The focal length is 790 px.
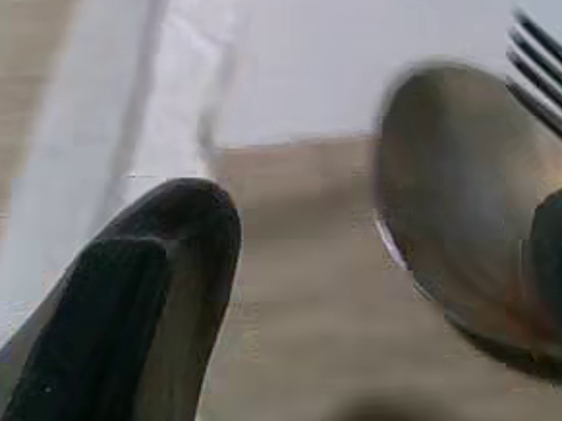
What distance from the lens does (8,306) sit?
5.31 inches

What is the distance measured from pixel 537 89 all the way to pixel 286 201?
5.7cm

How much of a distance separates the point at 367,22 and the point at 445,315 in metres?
0.093

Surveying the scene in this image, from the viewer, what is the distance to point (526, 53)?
15.7cm

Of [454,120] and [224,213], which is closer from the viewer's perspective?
[224,213]

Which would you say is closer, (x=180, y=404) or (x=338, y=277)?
(x=180, y=404)

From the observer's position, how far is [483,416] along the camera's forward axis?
10.6 cm

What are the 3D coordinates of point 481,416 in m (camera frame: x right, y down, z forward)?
(0.028, 0.028, 0.106)

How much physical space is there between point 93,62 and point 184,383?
0.368ft

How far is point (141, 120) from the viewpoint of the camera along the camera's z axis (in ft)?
0.556

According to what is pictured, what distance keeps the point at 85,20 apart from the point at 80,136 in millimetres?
52

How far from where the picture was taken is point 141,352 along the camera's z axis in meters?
0.070

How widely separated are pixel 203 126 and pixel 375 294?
0.061m

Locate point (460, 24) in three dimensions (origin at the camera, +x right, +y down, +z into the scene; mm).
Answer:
(43, -45, 179)

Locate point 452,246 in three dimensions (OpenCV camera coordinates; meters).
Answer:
(0.029, 0.006, 0.130)

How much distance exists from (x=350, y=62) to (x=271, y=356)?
8.1cm

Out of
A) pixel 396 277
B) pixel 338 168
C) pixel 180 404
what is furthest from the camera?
pixel 338 168

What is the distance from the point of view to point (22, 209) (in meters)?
0.152

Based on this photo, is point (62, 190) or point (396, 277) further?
point (62, 190)

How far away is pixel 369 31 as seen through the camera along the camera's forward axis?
0.602 feet

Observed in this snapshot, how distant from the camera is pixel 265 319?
122mm

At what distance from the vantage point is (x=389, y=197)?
137 millimetres

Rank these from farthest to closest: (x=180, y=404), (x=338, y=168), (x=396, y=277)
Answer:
(x=338, y=168)
(x=396, y=277)
(x=180, y=404)
